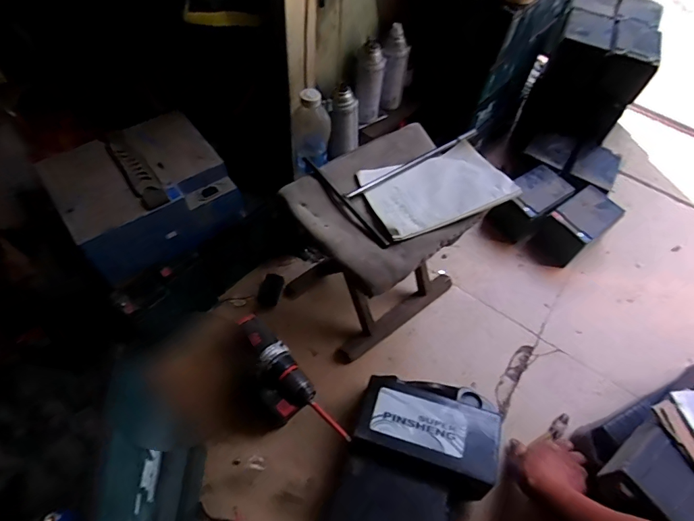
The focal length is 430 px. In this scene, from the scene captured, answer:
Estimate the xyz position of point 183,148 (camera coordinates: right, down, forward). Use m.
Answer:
(-0.248, -0.170, 0.651)

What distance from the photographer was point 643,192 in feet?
3.697

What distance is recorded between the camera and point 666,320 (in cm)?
91.8

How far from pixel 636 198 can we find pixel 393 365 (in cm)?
84.2

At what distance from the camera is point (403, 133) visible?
710mm

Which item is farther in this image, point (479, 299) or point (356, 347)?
point (479, 299)

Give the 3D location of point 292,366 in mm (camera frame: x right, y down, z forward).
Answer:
(-69, 135, 547)

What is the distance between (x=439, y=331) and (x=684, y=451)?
400 millimetres

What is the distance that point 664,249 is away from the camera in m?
1.026

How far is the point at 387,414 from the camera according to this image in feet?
2.140

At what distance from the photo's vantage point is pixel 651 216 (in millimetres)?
1096

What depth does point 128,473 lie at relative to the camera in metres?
0.413

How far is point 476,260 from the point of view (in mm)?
925

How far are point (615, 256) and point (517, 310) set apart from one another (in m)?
0.308

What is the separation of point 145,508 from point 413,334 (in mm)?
516

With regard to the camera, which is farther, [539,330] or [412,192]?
[539,330]

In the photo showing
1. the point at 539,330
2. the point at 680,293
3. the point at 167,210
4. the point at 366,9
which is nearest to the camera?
the point at 167,210

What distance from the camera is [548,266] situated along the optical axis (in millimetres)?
940

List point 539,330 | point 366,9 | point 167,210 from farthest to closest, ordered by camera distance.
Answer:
point 539,330
point 366,9
point 167,210

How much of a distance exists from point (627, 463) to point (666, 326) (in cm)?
47.1

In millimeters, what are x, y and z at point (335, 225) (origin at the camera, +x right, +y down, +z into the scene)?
(-17, -50, 619)

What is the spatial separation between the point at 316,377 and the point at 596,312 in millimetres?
605

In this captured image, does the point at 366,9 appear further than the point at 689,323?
No
